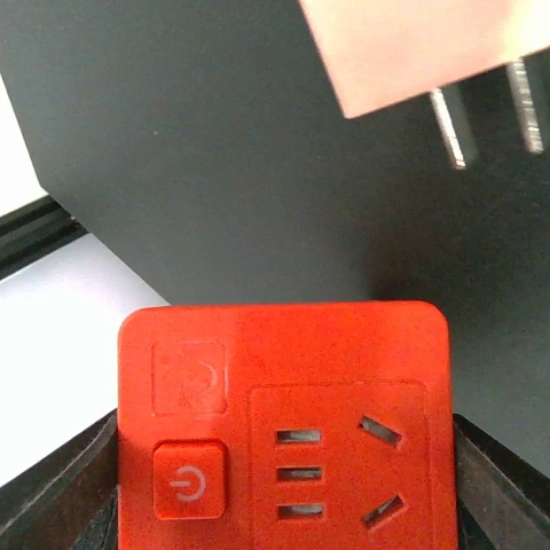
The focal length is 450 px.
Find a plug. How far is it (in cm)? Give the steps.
Position in the image: (282, 426)
Edge pixels: (119, 428), (450, 425)
Span in pixels = sqrt((450 - 119)**2 + (428 - 425)**2) = 331 px
Physical span ~ 5.3 cm
Depth = focal length * physical span / span in pixels = 450 * 5.3 / 331 = 7.2 cm
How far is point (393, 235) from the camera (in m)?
0.118
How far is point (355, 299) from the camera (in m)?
0.144
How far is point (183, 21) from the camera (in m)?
0.126
